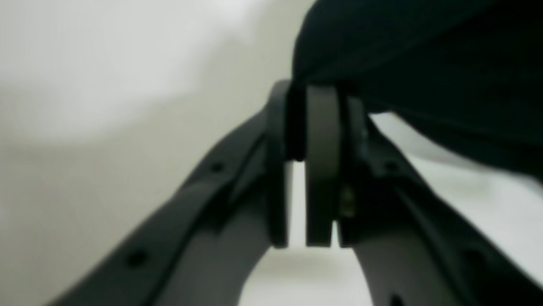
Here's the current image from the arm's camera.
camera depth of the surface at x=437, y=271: 6.1 centimetres
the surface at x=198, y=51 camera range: 16.6 centimetres
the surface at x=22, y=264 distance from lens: 22.1 centimetres
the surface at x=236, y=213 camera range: 8.3 centimetres
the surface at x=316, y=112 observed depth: 9.6 centimetres
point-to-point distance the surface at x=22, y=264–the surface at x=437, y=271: 22.7 centimetres
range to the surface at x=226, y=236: 8.1 centimetres
